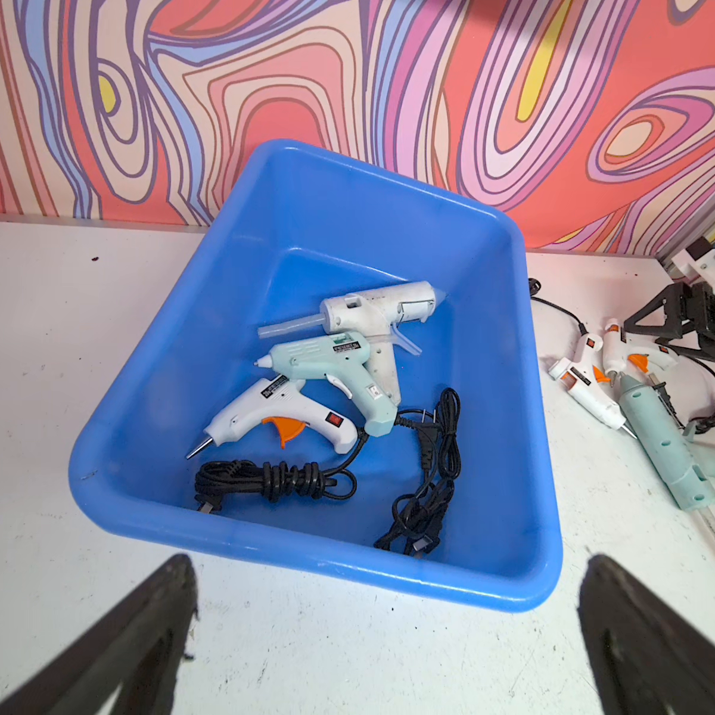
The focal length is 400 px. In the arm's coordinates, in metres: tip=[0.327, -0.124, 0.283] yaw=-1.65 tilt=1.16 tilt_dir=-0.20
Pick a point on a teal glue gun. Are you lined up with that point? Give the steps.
Teal glue gun: at (330, 358)
Going straight down, the gripper lands at: (295, 654)
Error right in the picture ≈ 0.000 m
Error up in the picture ≈ 0.219 m
Picture right, in the arm's axes = (cos(yaw), sin(yaw)) = (cos(-1.65), sin(-1.65)) = (-0.079, -0.997)
Picture up, in the arm's axes = (-sin(yaw), cos(yaw)) = (0.997, -0.079)
Move = error right × picture right + error up × picture up = 0.000 × (-0.079, -0.997) + 0.219 × (0.997, -0.079) = (0.218, -0.017) m
Goal = tip + move = (0.327, -0.124) + (0.218, -0.017) = (0.545, -0.141) m
Length of the move = √(0.218² + (-0.017)²) = 0.219 m
Lined up (within 0.02 m)? 0.219 ≥ 0.02, so no
